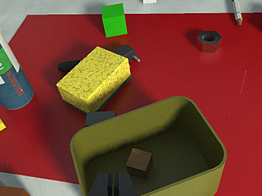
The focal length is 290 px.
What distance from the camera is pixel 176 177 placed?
0.328 m

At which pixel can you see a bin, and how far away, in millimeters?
(170, 148), 354 millimeters

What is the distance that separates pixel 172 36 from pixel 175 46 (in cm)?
2.6

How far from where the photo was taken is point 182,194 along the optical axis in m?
0.278

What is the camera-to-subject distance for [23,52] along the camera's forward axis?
1.703ft

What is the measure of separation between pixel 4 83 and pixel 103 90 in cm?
13.4

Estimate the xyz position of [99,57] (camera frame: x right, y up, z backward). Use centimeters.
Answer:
(-4.6, 5.9, -42.3)

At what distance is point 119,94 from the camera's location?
0.425 meters

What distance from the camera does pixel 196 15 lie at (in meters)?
0.525

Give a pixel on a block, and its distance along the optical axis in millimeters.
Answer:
(139, 164), 318 millimeters

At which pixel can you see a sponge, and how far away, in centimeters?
[94, 81], 39.2 centimeters

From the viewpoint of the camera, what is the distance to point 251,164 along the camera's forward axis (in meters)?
0.333

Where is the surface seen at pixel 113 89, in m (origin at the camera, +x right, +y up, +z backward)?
(-0.025, 0.012, -0.415)

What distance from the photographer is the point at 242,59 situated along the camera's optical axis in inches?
17.40

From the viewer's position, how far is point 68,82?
1.302 feet
